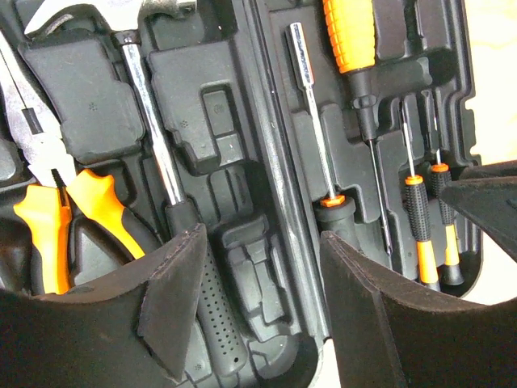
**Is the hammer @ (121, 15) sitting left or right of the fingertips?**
Left.

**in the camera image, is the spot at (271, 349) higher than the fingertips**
No.

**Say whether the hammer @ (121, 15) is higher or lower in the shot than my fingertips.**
Higher.

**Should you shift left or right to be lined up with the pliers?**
Left.

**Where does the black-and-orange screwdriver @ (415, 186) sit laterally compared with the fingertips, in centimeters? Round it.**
Right: 10cm.

